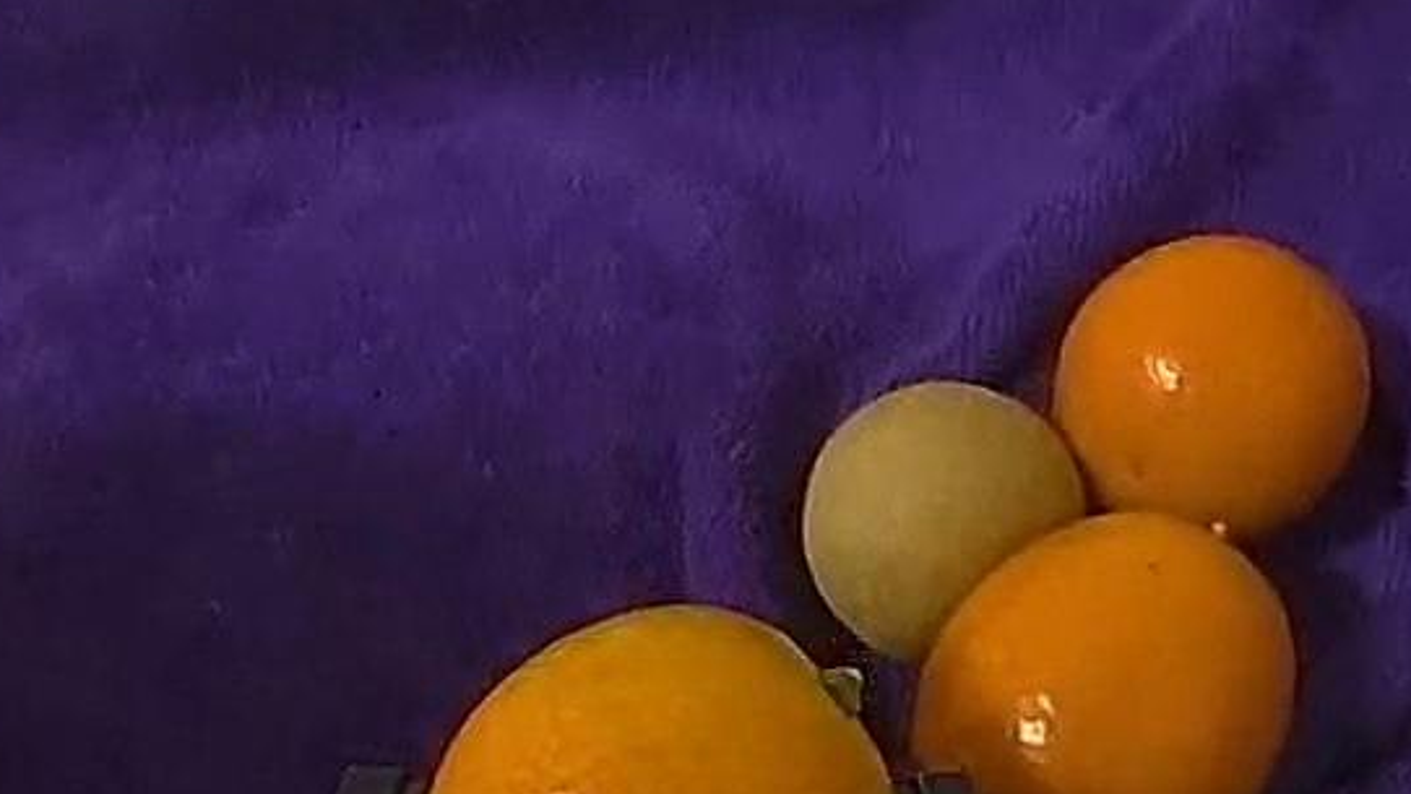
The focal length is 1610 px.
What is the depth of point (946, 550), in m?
0.14
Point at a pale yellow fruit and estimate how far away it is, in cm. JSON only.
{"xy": [935, 516], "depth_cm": 14.7}
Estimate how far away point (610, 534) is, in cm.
17.8
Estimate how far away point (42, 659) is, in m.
0.18
